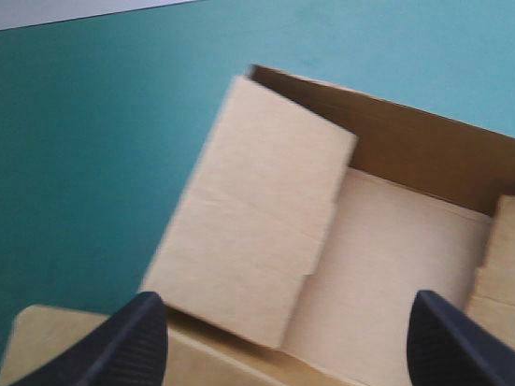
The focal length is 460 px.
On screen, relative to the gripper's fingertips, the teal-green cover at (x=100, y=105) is higher.
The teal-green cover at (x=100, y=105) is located 0.436 m from the end effector's fingertips.
